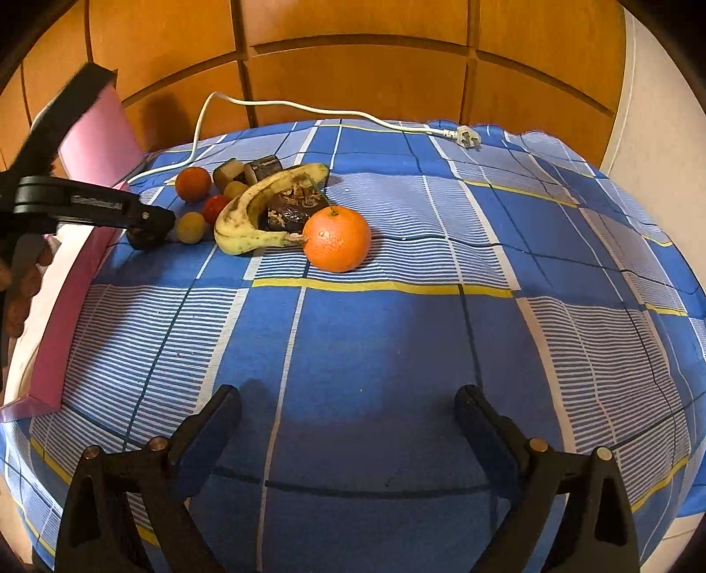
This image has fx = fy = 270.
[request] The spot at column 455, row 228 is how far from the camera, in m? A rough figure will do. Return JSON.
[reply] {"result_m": 0.19}
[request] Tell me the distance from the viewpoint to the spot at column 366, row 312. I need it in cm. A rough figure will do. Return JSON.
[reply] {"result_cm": 14}
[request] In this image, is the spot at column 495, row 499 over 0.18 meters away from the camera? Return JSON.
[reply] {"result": false}
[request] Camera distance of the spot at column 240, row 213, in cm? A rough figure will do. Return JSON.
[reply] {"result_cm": 17}
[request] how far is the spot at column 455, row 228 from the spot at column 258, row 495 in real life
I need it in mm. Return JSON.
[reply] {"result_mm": 208}
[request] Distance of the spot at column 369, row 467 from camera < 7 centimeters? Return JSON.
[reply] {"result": false}
